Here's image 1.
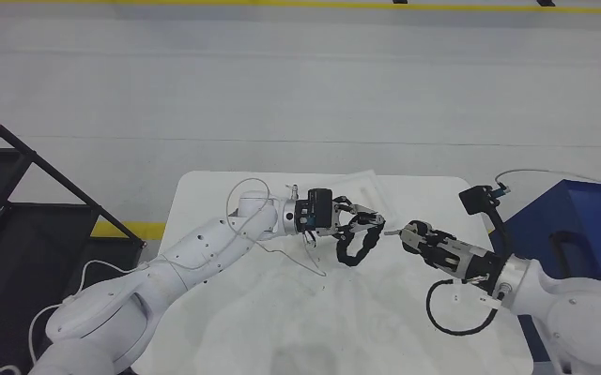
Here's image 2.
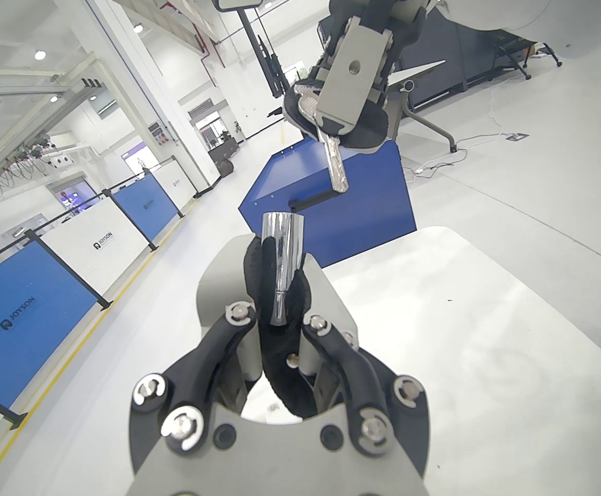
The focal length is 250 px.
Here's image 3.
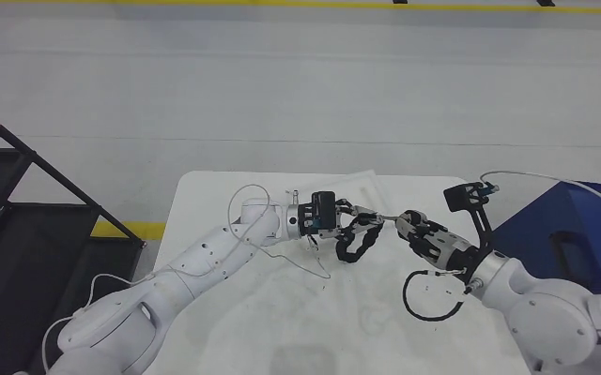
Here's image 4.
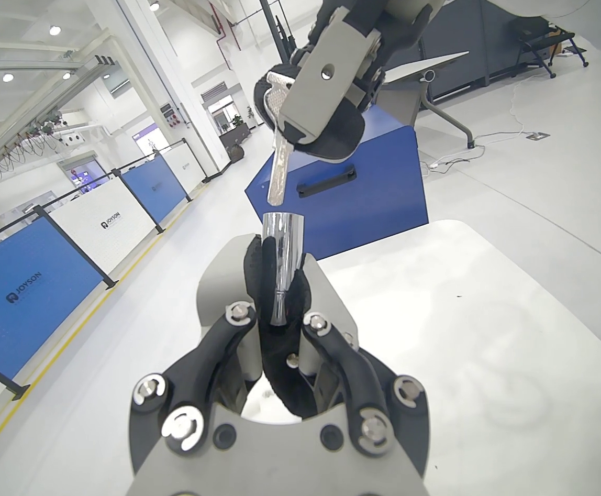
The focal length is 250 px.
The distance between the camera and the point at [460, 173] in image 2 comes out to 2.0 m.
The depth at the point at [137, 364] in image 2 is 1.7 m.
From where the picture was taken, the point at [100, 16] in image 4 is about 3.9 m away.
